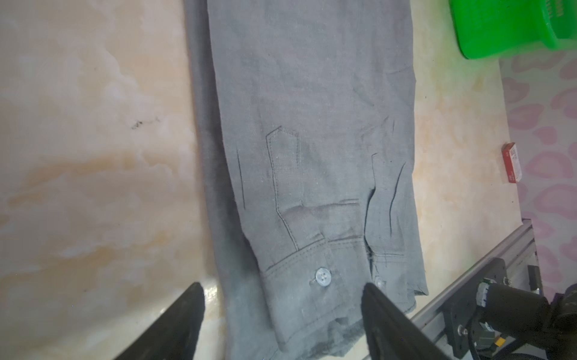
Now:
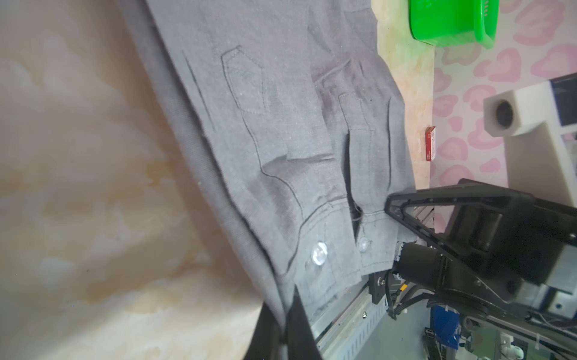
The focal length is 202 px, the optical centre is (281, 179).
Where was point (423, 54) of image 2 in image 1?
[482, 70]
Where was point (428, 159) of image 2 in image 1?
[512, 181]
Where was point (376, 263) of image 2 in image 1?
moved
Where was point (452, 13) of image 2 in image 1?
[510, 29]
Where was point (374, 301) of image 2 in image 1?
[456, 355]
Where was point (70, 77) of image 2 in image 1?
[194, 164]
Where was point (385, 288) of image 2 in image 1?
[468, 340]
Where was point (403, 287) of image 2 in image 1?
[499, 342]
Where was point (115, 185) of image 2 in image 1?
[216, 232]
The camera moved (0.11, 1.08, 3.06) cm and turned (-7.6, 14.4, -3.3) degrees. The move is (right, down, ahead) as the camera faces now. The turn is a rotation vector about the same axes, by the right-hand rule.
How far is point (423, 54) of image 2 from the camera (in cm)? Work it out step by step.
Same point in image 1: (482, 70)
Lens distortion: small, but non-square pixels can throw off triangulation
Depth: about 43.1 cm
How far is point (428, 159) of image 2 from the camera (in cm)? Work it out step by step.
Same point in image 1: (512, 181)
Lens distortion: small
With the camera's turn undone = (512, 181) rotated by (7.6, -14.4, 3.3) degrees = (420, 166)
Shift in x = 420 - 428 = -8 px, too small to triangulate
Depth: about 49.7 cm
